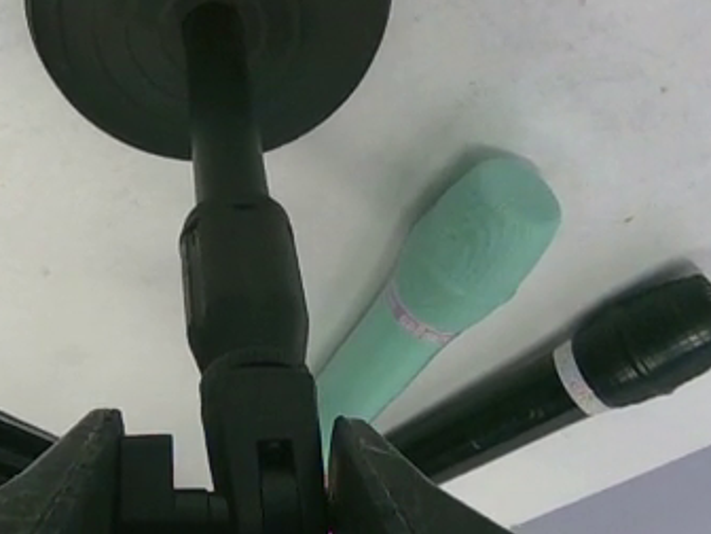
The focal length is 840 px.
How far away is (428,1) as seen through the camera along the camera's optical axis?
0.899 feet

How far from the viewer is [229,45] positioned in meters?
0.227

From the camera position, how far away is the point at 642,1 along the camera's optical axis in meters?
0.289

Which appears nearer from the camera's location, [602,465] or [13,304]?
[13,304]

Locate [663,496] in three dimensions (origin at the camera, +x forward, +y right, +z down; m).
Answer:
(0.564, 0.199, 0.151)

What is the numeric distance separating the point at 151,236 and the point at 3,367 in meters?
0.109

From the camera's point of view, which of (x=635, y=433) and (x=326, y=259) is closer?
(x=326, y=259)

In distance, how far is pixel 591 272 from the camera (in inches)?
15.16

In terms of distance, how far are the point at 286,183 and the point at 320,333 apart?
0.093 meters

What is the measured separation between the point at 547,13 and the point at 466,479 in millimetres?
307

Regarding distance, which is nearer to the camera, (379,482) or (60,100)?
(379,482)

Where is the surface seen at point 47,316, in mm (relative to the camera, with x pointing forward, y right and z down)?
(347, -133, 21)

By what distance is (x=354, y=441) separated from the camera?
0.398 feet

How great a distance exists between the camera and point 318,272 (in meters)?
0.356

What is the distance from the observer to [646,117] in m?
0.325

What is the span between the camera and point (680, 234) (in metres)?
0.377

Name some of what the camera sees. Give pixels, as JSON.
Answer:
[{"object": "white band", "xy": [576, 378]}]

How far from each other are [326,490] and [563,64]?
211 mm
